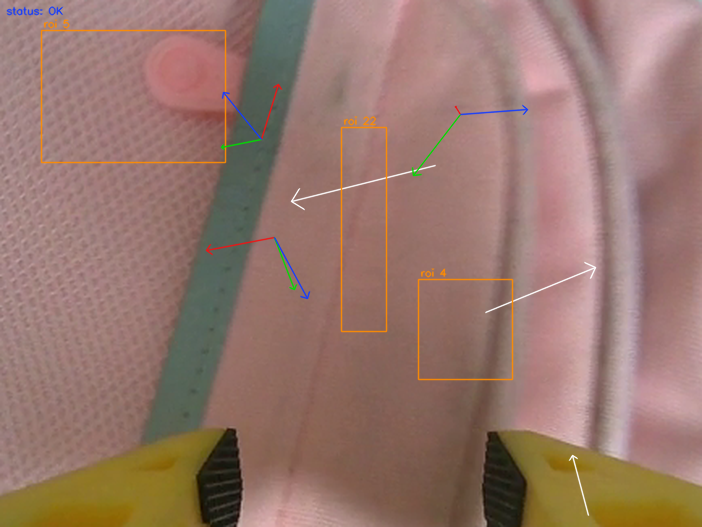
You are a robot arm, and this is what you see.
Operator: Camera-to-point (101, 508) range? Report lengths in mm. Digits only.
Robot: 73
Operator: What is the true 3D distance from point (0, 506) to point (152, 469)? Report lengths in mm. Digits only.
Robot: 16
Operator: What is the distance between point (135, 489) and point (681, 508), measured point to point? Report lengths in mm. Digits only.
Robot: 61
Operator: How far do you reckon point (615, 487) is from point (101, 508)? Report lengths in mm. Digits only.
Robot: 58
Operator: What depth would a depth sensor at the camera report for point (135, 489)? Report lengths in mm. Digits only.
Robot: 74
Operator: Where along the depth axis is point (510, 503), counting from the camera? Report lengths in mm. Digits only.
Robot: 84
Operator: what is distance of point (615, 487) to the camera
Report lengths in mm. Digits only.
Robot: 74
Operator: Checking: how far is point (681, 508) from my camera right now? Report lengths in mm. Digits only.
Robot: 71
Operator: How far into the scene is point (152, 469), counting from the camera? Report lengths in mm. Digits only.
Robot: 78
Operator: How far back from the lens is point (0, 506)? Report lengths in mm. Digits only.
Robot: 70
